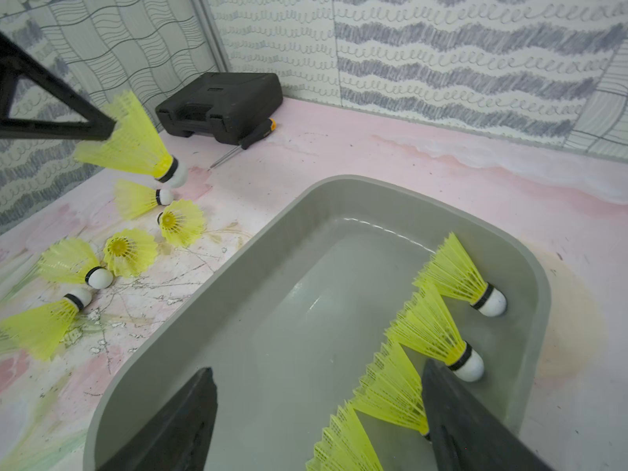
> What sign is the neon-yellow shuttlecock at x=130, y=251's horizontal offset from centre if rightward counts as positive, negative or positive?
Negative.
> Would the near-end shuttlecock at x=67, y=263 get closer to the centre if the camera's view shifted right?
No.
